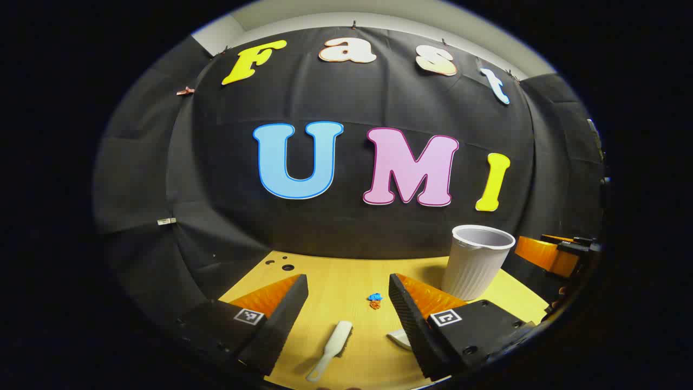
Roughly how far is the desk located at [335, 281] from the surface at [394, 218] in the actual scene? About 13.5 in
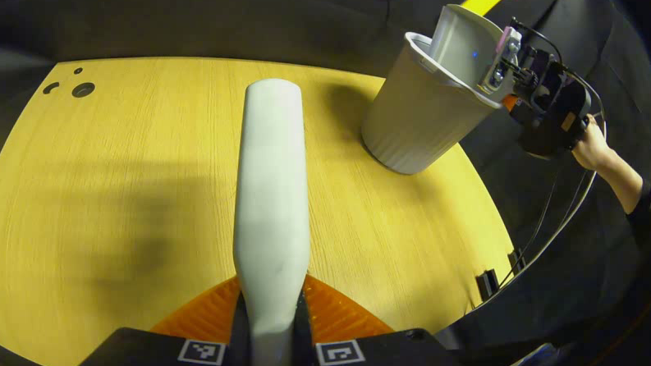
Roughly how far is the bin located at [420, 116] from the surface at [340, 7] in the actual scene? About 12.5 in
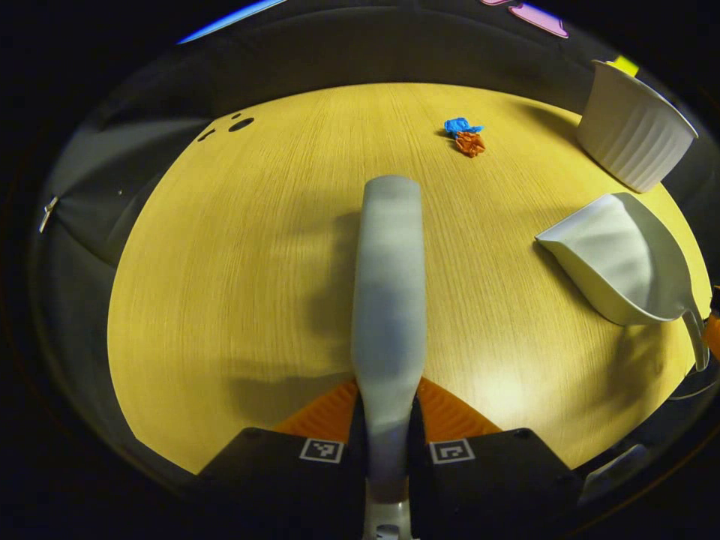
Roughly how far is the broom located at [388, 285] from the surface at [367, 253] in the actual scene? About 1.0 in
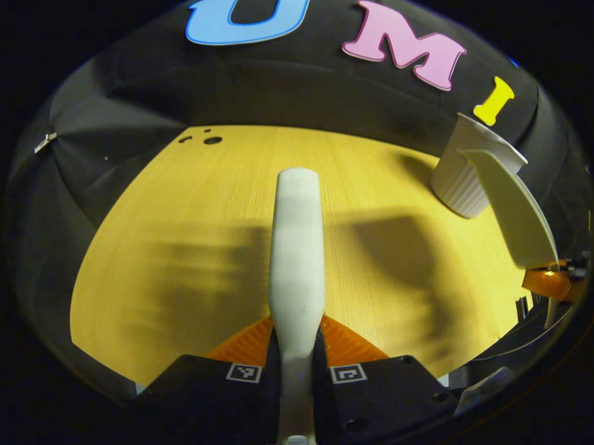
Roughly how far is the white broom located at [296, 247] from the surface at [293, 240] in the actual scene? About 0.2 in
